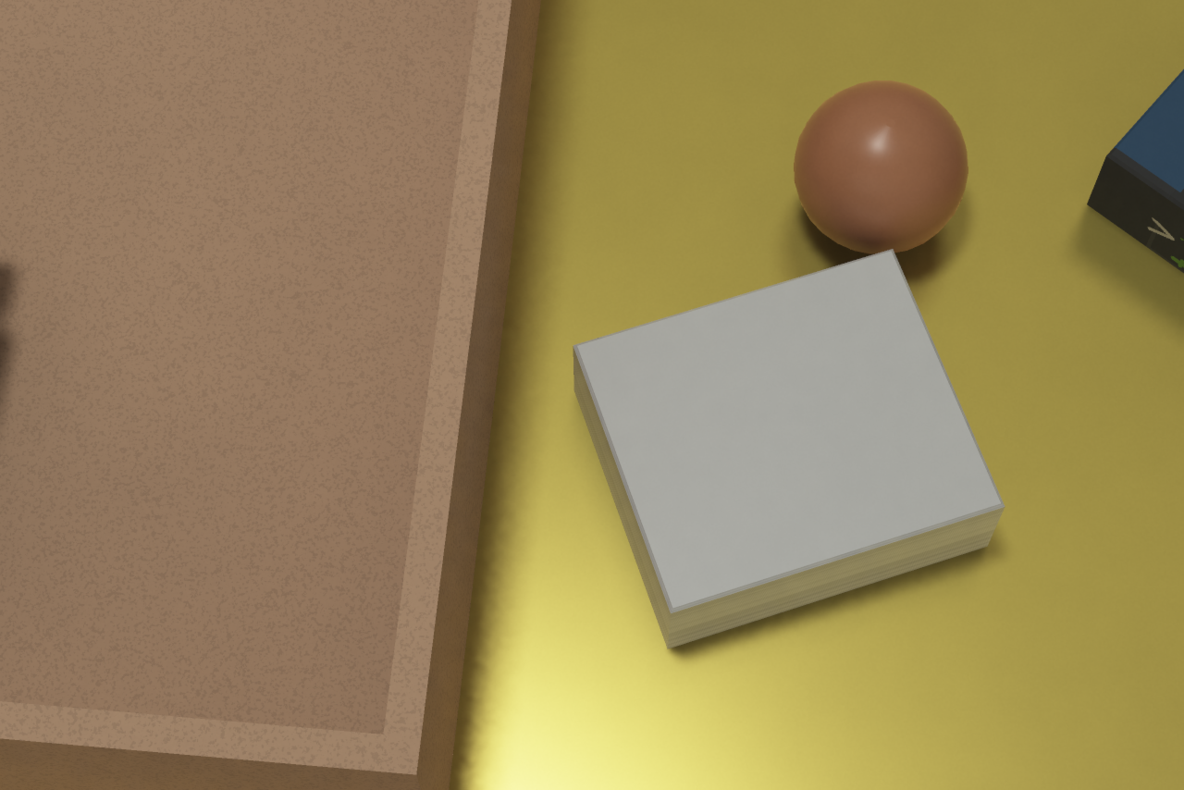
Operator: How far into the scene is the ball at (881, 166), counting from the camera?
(A) 0.898 m (B) 0.546 m
Robot: B
Operator: Let me know whether the box at (783, 447) is farther from the camera than 0.2 m.
(A) No (B) Yes
Robot: B
Operator: Distance of the point at (192, 568) from the lens?
(A) 1.078 m (B) 0.544 m
Robot: B
Operator: How much larger is the depth of the point at (1032, 51) than that of the point at (413, 655)?
(A) 0.280 m (B) 0.145 m (C) 0.539 m
Robot: B
Operator: From this vantage point, how far off is the point at (850, 170)?
(A) 0.548 m (B) 1.201 m (C) 0.811 m (D) 0.370 m
Robot: A
Operator: Camera-to-point at (706, 364) range?
(A) 0.538 m (B) 0.922 m
Robot: A
